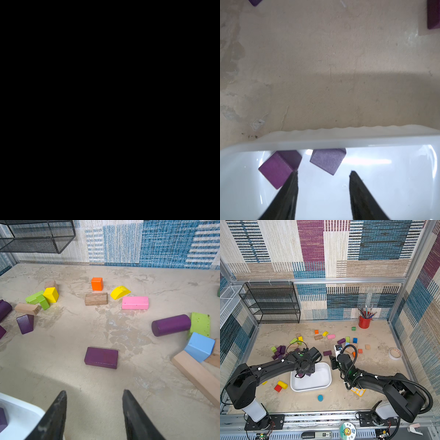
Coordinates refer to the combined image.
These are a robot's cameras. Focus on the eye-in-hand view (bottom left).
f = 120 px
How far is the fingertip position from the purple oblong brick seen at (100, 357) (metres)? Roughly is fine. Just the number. 0.13
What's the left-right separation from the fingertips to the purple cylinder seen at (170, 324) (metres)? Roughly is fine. right 0.14
